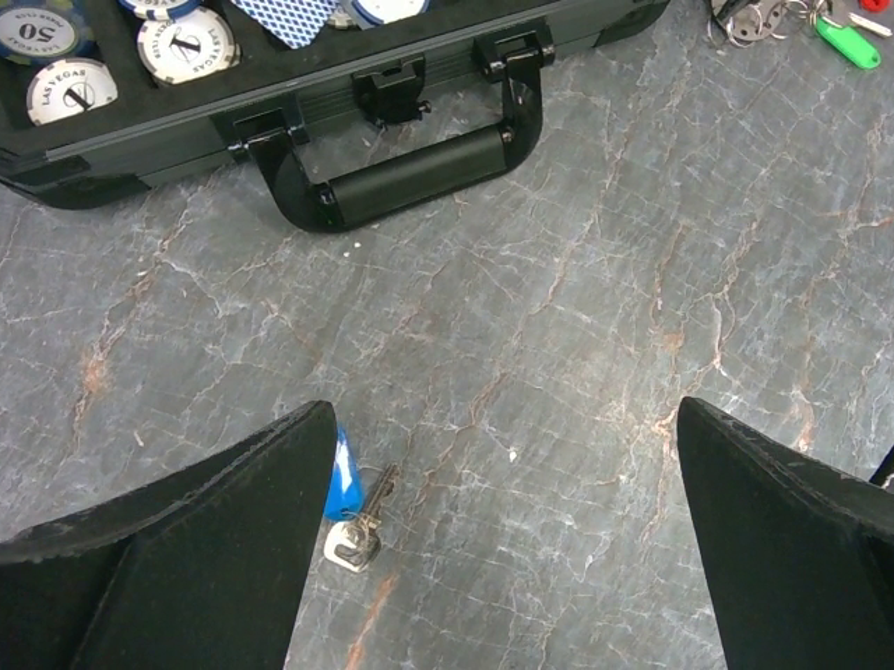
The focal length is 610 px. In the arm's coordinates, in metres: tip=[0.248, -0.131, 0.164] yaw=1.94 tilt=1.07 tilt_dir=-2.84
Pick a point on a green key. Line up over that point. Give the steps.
Green key: at (844, 38)
Spot straight below the gripper: (465, 431)
Offset right in the image ≈ 0.232 m
Offset up in the image ≈ 0.240 m
Image right, in the arm's axes = (cos(yaw), sin(yaw)) = (cos(1.94), sin(1.94)) = (-0.361, 0.933)
Image up, in the arm's axes = (-sin(yaw), cos(yaw)) = (-0.933, -0.361)
Move = offset right · image right + offset up · image up = 0.232 · (-0.361, 0.933) + 0.240 · (-0.933, -0.361) = (-0.308, 0.130) m
New position = tip + move = (0.248, -0.131) + (-0.308, 0.130) = (-0.060, -0.001) m
Length of the move = √((-0.308)² + 0.130²) = 0.334 m
Lined up to begin with (within 0.02 m)? 0.334 ≥ 0.02, so no
